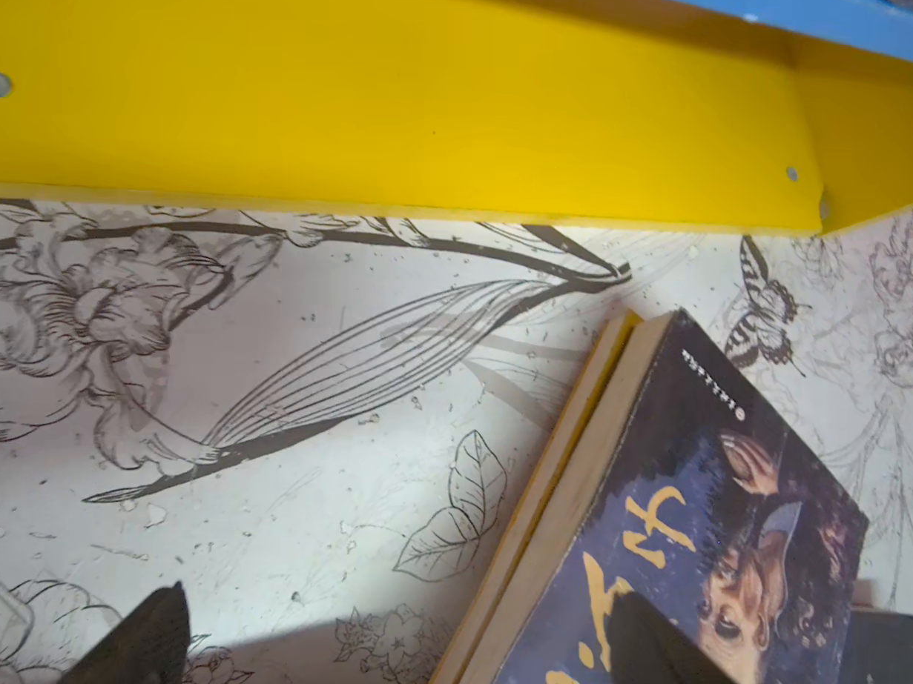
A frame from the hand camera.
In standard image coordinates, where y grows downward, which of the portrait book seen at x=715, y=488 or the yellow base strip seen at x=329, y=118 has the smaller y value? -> the yellow base strip
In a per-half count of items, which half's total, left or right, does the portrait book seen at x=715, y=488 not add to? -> left
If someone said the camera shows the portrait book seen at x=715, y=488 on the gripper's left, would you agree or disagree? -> disagree
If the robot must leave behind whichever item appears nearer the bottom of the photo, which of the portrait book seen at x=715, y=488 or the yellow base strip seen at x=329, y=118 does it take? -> the yellow base strip
